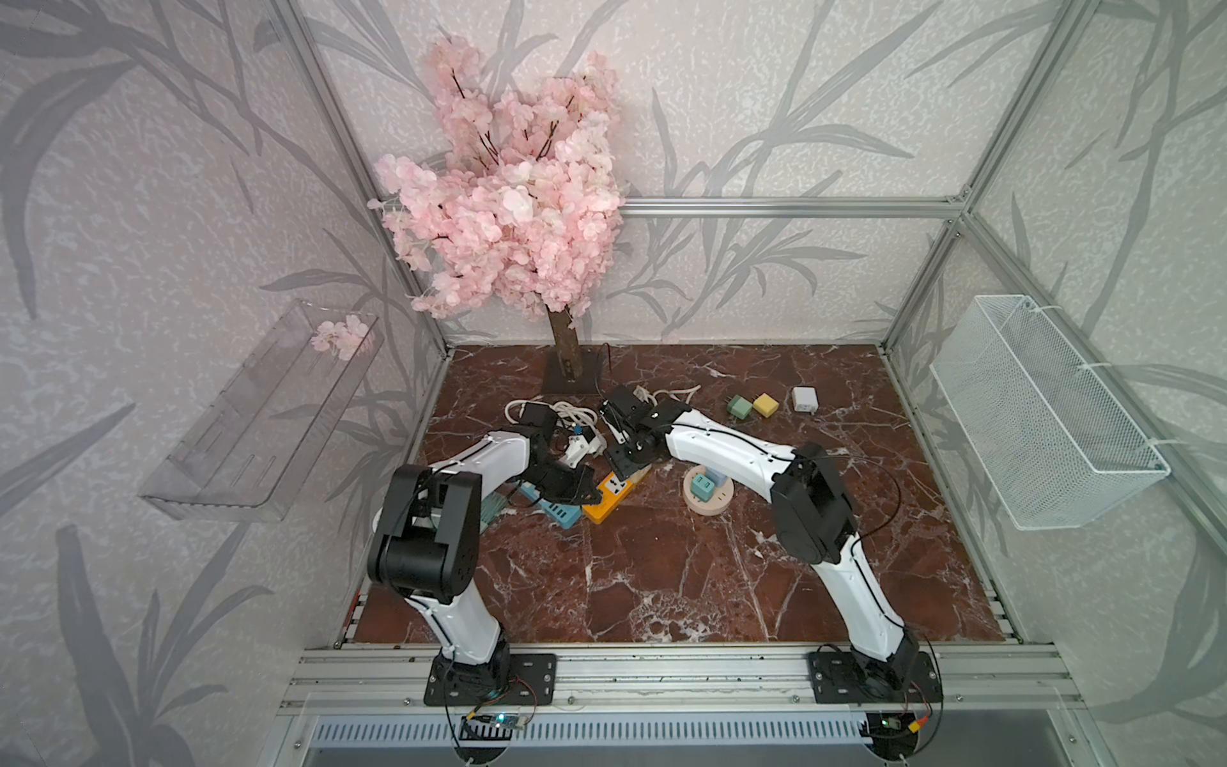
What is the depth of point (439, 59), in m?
0.762
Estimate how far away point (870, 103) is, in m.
0.838
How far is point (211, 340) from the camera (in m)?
0.618
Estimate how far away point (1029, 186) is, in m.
0.831
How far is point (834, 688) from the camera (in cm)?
73.8
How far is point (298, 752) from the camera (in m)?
0.694
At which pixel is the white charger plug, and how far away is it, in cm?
(804, 400), 109.3 cm
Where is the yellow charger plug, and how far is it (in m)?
(763, 403), 1.093 m
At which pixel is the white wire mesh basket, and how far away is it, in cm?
(1057, 458), 62.9 cm
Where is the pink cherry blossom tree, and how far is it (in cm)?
(516, 202), 59.6 cm
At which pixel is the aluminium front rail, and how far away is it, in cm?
(974, 675), 76.5 cm
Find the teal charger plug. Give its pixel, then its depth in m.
(702, 487), 0.893 m
